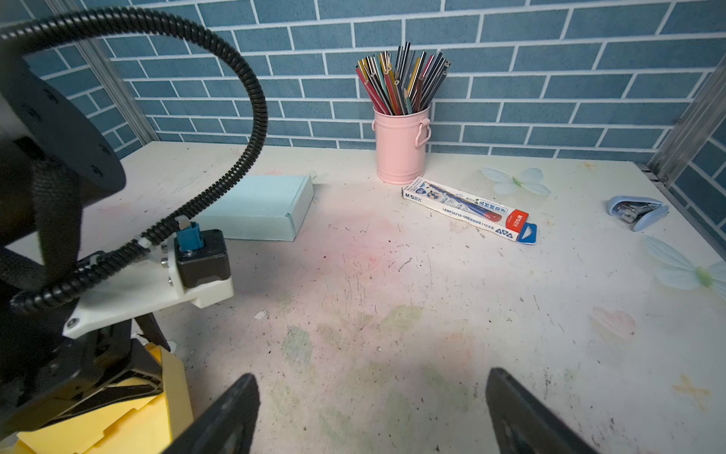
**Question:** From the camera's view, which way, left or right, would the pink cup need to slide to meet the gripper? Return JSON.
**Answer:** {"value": "left"}

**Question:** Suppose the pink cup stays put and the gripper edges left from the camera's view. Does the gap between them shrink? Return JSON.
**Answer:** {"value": "no"}

